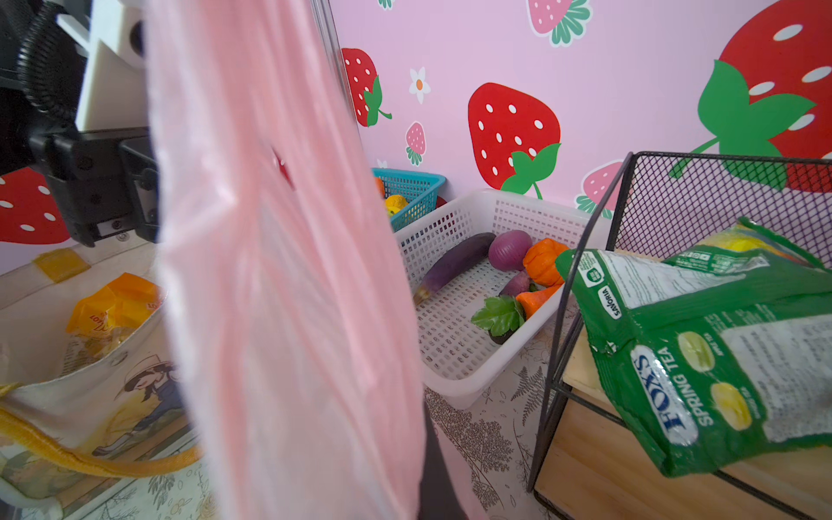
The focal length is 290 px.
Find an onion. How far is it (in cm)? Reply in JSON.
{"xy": [509, 246], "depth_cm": 47.4}
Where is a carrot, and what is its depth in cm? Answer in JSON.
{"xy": [530, 298], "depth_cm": 36.9}
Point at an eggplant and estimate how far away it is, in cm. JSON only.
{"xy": [469, 251], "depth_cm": 51.7}
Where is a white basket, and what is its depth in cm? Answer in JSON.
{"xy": [463, 360], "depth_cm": 38.9}
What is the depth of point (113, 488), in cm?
33.7
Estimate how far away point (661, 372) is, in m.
0.146
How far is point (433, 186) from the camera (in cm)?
61.0
